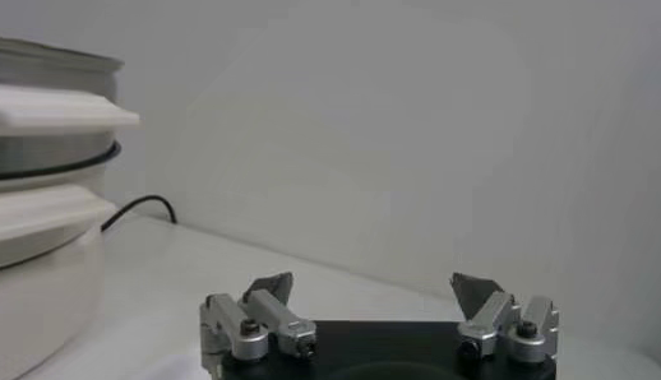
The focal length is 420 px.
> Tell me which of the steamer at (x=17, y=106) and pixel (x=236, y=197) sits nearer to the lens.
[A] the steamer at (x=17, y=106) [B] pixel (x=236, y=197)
A
